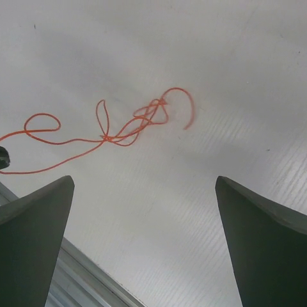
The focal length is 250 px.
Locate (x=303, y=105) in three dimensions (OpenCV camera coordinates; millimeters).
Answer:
(151, -48, 255)

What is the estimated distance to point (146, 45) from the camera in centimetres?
31.7

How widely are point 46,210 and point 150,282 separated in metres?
0.269

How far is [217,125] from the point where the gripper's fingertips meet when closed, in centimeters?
16.8

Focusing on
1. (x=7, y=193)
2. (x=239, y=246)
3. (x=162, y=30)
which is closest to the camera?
(x=239, y=246)

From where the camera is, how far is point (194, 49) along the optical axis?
294mm

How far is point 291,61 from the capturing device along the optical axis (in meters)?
0.257

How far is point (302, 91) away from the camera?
0.837ft

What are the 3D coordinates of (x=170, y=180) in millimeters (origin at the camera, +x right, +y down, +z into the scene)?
(21, 33, 313)

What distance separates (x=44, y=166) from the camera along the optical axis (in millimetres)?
394

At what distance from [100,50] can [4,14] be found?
21.3 centimetres

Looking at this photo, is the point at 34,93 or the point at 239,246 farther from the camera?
the point at 34,93

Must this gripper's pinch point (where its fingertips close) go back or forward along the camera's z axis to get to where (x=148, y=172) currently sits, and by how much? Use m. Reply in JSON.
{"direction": "forward", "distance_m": 0.174}

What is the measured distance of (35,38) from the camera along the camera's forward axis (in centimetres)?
38.7

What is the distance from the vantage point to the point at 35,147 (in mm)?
400

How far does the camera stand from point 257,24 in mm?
268

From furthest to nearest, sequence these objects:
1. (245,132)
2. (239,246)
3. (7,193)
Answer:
(7,193), (245,132), (239,246)

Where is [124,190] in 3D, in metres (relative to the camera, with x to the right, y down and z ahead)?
(-0.040, 0.051, 0.339)

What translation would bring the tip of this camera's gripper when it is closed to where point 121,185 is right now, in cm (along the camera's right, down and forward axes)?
(-3.7, 2.5, 19.1)

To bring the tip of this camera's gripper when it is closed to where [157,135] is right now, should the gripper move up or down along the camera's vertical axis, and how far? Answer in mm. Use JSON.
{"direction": "up", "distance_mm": 42}

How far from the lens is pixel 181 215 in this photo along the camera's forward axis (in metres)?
0.309

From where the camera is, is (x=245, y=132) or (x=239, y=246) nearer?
(x=239, y=246)

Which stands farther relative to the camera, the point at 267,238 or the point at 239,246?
the point at 239,246

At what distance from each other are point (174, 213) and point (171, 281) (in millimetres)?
90

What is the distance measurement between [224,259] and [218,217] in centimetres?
4.9

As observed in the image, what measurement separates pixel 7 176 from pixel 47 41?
0.789 feet

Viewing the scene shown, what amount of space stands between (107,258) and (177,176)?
0.165m
